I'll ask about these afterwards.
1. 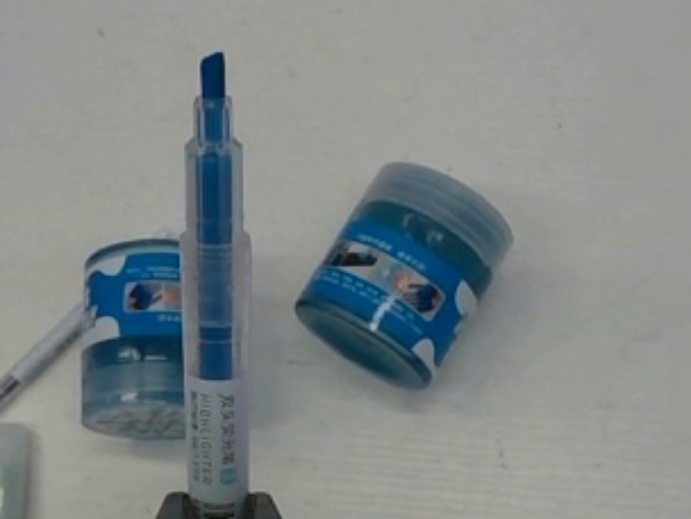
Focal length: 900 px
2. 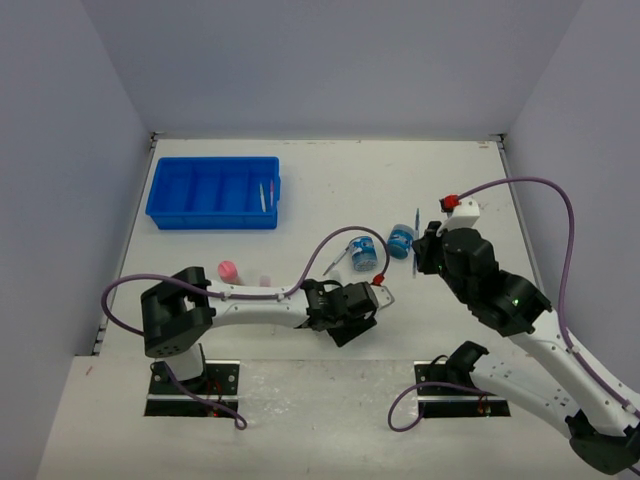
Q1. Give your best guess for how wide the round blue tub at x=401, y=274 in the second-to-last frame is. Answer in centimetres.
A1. 6.2 cm

